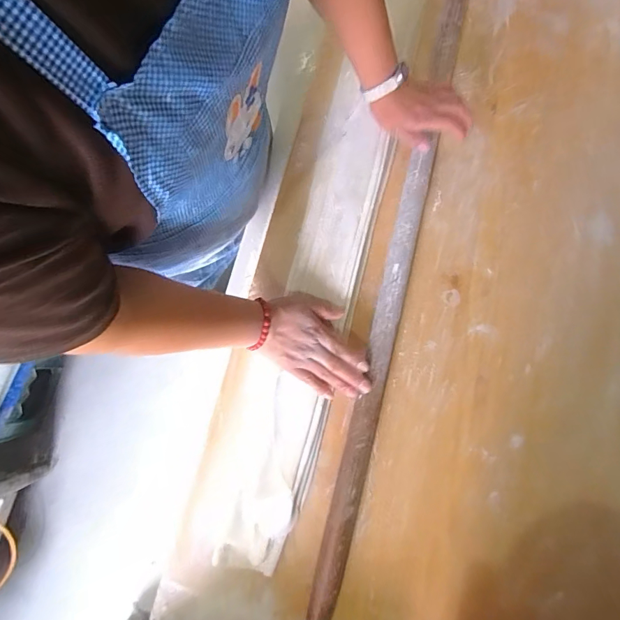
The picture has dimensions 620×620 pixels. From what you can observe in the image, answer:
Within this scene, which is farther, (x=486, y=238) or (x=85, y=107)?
(x=486, y=238)

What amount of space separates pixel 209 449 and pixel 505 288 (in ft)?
1.619

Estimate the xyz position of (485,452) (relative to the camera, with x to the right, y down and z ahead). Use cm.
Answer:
(24.8, 19.5, 60.0)

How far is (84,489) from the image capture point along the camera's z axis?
1398 millimetres

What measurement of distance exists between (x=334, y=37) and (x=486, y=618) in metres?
0.860

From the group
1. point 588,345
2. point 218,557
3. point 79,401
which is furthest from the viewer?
point 79,401

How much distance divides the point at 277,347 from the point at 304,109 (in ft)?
1.278

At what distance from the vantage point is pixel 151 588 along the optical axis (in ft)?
4.545

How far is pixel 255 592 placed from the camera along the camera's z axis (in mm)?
571

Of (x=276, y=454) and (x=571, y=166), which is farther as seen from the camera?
(x=571, y=166)

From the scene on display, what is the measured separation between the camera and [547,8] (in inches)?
25.32

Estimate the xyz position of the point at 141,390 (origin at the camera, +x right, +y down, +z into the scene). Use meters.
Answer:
(-0.648, 0.294, 1.601)

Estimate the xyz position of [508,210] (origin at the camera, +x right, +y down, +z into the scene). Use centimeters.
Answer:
(32.0, -16.5, 64.1)

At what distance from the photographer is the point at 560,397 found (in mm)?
604

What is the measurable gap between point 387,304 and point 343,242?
0.366 feet

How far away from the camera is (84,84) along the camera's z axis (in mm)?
183

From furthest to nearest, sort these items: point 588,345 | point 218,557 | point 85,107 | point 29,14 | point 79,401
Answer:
point 79,401 → point 588,345 → point 218,557 → point 85,107 → point 29,14

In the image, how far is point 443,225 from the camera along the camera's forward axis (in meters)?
0.635

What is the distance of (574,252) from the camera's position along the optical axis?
2.066 ft

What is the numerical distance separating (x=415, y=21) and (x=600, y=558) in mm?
875

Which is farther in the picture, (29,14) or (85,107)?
(85,107)

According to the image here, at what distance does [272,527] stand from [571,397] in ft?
1.494

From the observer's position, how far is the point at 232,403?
590mm
